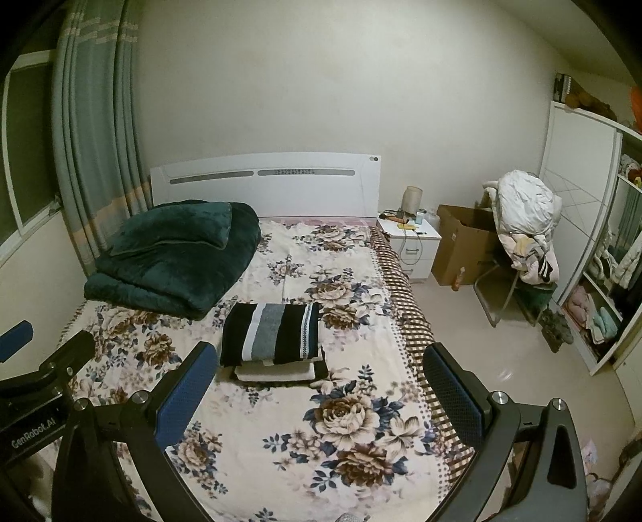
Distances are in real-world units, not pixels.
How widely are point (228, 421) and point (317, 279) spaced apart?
71.2cm

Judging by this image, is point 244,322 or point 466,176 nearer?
point 244,322

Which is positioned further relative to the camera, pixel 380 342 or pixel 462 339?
pixel 462 339

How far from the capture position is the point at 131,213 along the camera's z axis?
140.4cm

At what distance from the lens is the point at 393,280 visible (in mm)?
1118

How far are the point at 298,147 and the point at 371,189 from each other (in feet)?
1.843

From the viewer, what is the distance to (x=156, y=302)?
87.7cm

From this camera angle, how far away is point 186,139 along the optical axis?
53.44 inches

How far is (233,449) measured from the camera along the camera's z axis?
20.16 inches

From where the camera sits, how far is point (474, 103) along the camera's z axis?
3.877ft

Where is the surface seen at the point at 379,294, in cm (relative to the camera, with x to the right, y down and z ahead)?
(26.3, 9.3, 103.4)

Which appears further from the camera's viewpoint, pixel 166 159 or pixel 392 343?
pixel 166 159

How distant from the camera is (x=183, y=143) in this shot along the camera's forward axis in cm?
137.2

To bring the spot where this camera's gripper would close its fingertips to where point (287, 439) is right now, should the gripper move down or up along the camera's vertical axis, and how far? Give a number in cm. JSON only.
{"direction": "down", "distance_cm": 41.2}

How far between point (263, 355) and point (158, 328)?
1.745ft

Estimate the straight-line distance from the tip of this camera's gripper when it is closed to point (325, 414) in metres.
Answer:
0.613

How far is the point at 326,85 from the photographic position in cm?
120.1

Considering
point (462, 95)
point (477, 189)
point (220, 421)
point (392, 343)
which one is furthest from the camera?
point (477, 189)

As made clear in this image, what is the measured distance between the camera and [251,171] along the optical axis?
151.6cm

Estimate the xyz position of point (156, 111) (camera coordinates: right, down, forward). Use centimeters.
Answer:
(-113.2, -113.0, 118.3)

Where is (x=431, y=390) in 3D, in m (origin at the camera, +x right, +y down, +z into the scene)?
(0.355, 0.369, 0.655)

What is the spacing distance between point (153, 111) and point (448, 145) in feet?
6.921

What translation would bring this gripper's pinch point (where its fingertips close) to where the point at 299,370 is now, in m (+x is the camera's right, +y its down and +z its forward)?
(-0.053, 0.243, 0.543)

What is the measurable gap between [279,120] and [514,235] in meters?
1.650

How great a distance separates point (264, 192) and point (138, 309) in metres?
1.091

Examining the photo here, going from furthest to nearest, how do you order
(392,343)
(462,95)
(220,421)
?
1. (462,95)
2. (392,343)
3. (220,421)

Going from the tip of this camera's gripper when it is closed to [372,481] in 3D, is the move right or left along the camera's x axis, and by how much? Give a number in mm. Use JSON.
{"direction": "right", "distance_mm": 137}
